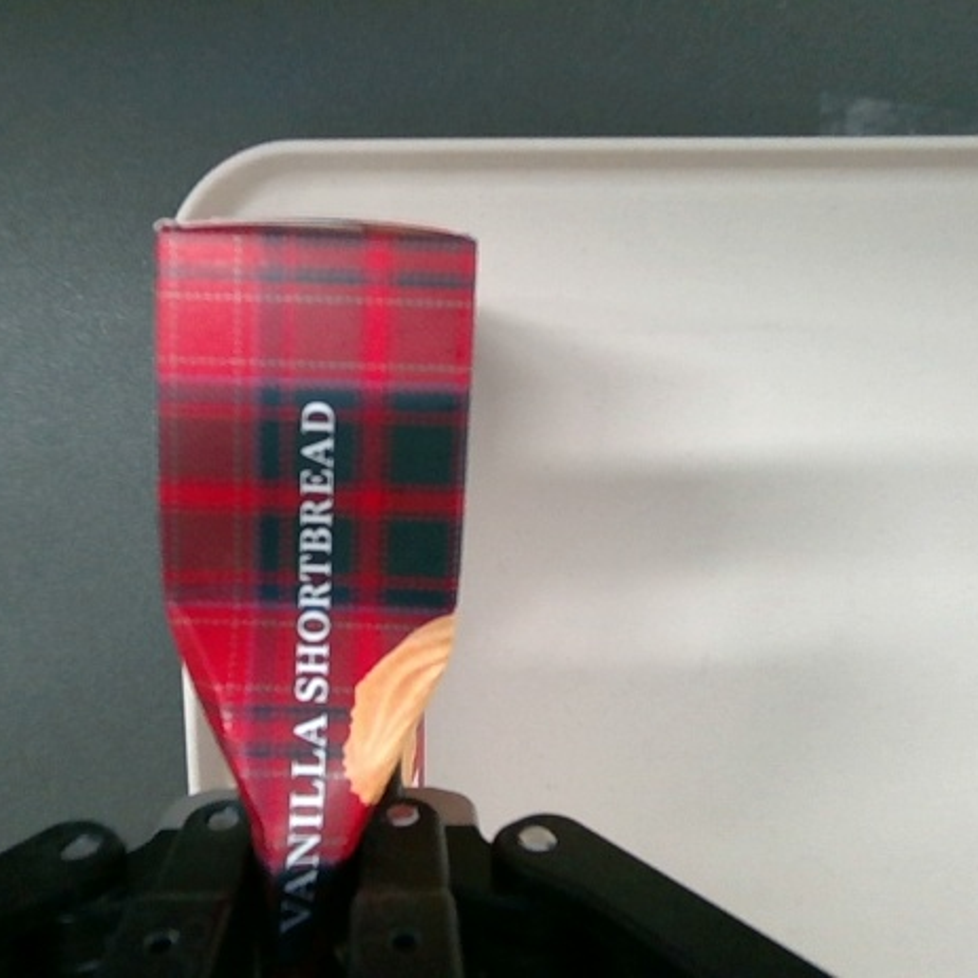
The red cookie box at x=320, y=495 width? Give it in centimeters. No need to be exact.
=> My estimate is 3 cm.
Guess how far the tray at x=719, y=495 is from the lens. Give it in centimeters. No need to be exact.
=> It's 23 cm away.
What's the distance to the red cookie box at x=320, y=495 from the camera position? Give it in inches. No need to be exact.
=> About 4 in.
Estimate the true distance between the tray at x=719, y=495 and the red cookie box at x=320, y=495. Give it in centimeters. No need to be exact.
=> Roughly 17 cm in a straight line.
